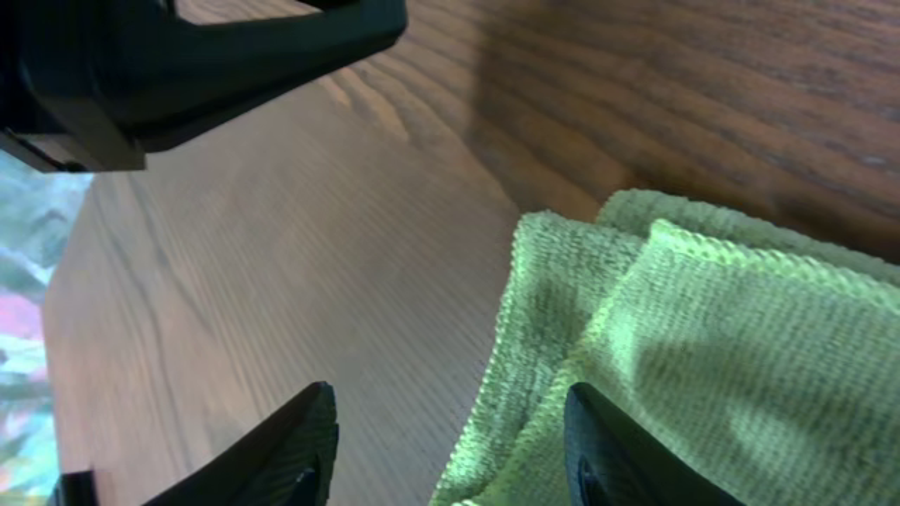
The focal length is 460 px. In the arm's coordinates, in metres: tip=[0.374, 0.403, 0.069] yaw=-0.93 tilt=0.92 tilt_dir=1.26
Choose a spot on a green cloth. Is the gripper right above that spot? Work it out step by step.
Green cloth: pixel (723, 321)
Where the gripper would land: (511, 412)
Error right in the picture: about 0.049 m
Error up in the picture: about 0.020 m
Picture right, in the arm's axes = (cos(yaw), sin(yaw)) = (cos(-0.93), sin(-0.93)) = (0.598, -0.802)
Picture up, in the arm's axes = (-sin(yaw), cos(yaw)) = (0.802, 0.598)
Move = error right * picture right + error up * picture up = 0.049 * (0.598, -0.802) + 0.020 * (0.802, 0.598) = (0.045, -0.027) m
Target = tip + move = (0.374, 0.403) + (0.045, -0.027) = (0.419, 0.376) m
Length of the move = sqrt(0.045^2 + (-0.027)^2) = 0.052 m
Lined up (within 0.02 m)? 0.052 >= 0.02, so no
